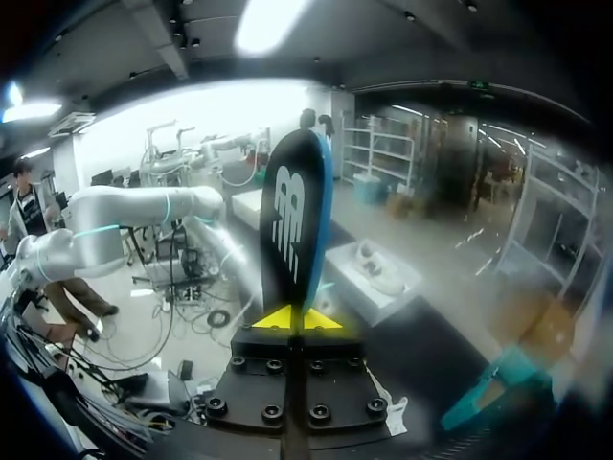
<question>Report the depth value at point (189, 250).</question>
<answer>About 2.07 m.</answer>
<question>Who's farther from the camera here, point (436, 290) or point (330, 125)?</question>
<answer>Point (330, 125).</answer>
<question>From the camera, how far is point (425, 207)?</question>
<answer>About 3.28 m.</answer>
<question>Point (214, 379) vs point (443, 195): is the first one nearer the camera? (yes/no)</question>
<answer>Yes.</answer>
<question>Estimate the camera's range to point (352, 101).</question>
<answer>About 4.48 m.</answer>
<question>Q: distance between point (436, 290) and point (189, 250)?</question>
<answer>About 2.79 m.</answer>
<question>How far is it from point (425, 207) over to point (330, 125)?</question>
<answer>About 2.99 m.</answer>
